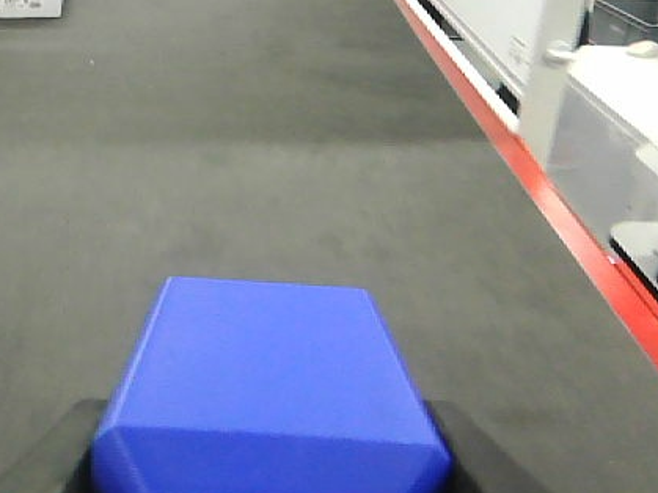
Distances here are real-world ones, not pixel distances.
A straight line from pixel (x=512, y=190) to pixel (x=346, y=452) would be 65 centimetres long.
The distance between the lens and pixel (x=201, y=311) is 15 centimetres.
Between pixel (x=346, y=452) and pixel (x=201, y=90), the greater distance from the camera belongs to pixel (x=201, y=90).
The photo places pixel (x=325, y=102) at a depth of 91 centimetres.
